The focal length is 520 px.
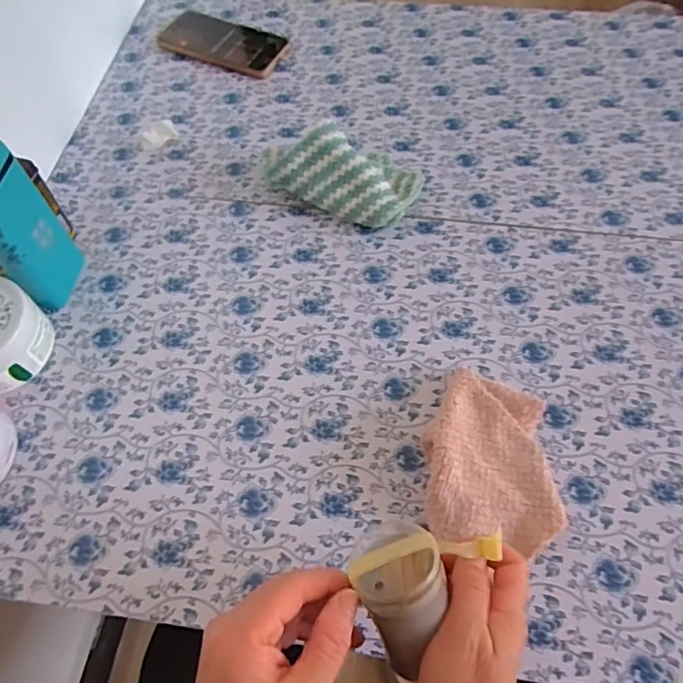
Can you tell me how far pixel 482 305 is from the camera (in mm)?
486

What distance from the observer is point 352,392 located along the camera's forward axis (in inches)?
17.55

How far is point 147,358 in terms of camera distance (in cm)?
46.2

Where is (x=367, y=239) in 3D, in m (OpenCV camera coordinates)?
(0.026, -0.104, 0.527)

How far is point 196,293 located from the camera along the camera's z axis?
1.621ft

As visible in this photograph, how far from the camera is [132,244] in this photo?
52.4 centimetres

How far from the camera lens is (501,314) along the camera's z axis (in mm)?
481

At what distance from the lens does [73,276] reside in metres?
0.500

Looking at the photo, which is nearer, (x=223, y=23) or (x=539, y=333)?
(x=539, y=333)

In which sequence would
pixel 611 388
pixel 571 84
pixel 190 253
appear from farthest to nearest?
pixel 571 84
pixel 190 253
pixel 611 388

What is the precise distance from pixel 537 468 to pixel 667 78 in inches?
21.98

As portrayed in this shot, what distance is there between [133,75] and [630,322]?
25.45 inches

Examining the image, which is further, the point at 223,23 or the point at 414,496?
the point at 223,23

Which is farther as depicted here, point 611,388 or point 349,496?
point 611,388

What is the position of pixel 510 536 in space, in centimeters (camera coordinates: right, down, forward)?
(12.3, 14.2, 37.7)

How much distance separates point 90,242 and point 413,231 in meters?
0.327

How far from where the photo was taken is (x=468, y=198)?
0.550 m

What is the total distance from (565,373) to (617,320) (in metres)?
0.079

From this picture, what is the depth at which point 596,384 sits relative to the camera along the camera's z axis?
17.60 inches

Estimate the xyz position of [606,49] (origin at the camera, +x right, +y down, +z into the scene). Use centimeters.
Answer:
(34.7, -38.2, 67.7)

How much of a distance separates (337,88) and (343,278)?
0.944 ft

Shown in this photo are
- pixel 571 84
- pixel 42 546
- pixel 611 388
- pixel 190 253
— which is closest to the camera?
pixel 42 546

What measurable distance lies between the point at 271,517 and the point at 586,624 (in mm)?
236
